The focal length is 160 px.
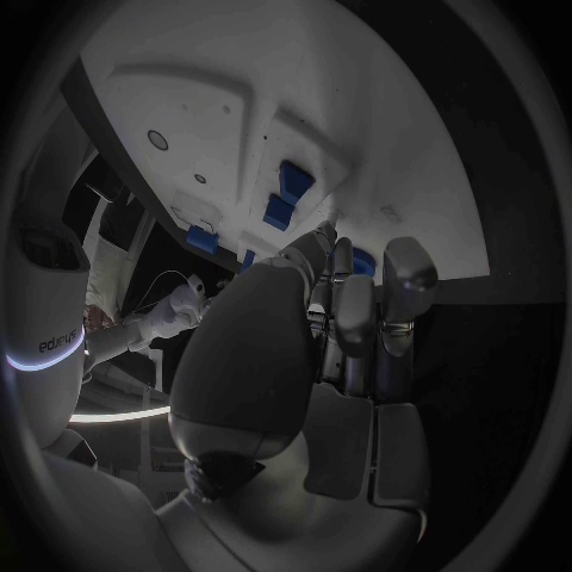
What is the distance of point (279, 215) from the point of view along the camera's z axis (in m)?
0.127

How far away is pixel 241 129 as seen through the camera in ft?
0.252

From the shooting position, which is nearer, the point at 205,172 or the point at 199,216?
the point at 205,172

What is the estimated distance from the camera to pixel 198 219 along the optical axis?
0.653ft

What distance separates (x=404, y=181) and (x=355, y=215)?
51 millimetres

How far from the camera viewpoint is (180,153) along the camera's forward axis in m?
0.103

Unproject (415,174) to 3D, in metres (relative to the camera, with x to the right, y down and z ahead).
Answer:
(0.076, -0.054, 0.070)

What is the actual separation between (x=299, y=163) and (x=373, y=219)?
0.074 meters

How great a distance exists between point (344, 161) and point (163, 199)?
11.39 inches

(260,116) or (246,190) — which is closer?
(260,116)

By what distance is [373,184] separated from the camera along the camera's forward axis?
92mm

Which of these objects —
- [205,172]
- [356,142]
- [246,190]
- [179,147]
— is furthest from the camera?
[246,190]

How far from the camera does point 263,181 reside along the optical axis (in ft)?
0.377

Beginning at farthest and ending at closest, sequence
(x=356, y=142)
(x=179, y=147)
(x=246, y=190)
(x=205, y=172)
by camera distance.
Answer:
(x=246, y=190)
(x=205, y=172)
(x=179, y=147)
(x=356, y=142)

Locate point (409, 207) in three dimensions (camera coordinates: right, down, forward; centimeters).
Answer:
(8.8, -4.6, 9.3)

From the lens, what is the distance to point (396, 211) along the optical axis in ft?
0.333

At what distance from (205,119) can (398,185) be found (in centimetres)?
12.7

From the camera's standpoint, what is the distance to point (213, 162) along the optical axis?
108 mm

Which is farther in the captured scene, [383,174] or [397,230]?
[397,230]

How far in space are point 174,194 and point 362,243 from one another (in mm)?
266

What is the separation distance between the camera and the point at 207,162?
0.109m

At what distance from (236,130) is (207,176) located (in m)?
0.065

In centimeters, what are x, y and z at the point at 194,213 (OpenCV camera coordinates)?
(-12.6, -7.9, 18.9)
